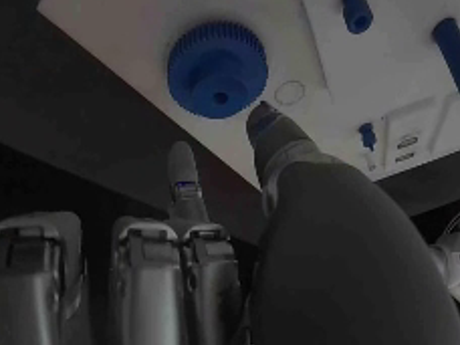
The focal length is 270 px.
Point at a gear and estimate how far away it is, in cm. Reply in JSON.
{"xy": [216, 67], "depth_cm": 13.9}
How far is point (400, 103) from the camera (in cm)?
21.9
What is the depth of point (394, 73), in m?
0.164
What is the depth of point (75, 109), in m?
0.175
